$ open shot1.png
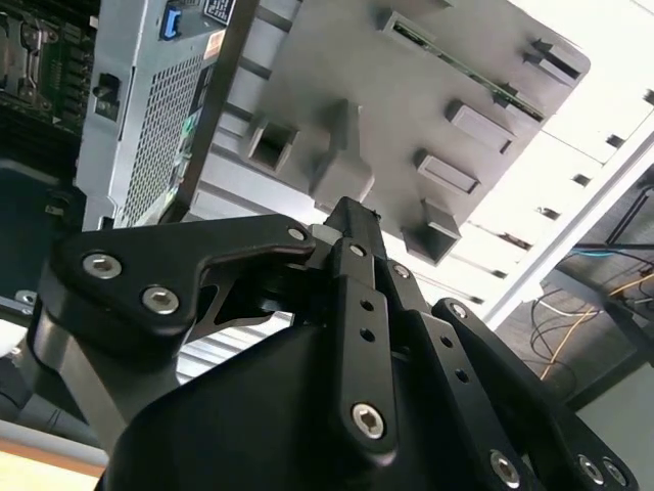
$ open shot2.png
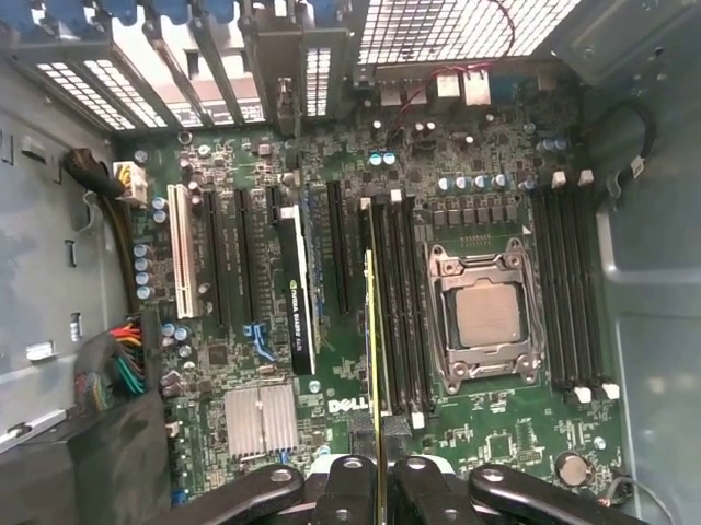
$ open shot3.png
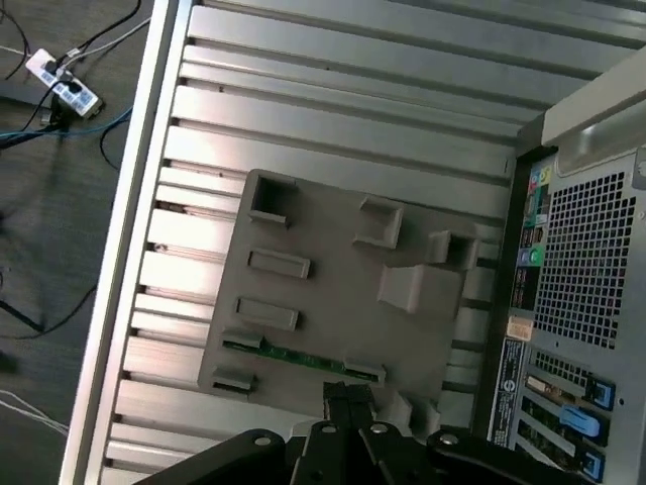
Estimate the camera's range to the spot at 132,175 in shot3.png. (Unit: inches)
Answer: approx. 14.5 in
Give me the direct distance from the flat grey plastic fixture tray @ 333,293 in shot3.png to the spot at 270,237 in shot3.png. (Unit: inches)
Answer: approx. 3.0 in
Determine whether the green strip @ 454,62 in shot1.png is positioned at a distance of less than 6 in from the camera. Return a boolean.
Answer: false
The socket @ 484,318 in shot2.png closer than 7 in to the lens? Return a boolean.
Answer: false
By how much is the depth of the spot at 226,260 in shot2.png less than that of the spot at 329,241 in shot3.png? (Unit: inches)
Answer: 3.0 in
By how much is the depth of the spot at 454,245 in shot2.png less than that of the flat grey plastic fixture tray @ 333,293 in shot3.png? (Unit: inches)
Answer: 2.4 in
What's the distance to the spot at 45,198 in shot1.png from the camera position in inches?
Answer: approx. 13.5 in
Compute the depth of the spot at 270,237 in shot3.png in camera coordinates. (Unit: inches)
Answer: approx. 14.3 in
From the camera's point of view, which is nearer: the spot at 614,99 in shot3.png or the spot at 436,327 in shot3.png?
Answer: the spot at 614,99 in shot3.png
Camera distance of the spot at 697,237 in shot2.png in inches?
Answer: approx. 9.3 in
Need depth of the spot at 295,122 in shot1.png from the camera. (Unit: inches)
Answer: approx. 13.5 in
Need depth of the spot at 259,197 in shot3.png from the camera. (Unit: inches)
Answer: approx. 13.4 in
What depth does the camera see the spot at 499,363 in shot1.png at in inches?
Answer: approx. 4.1 in
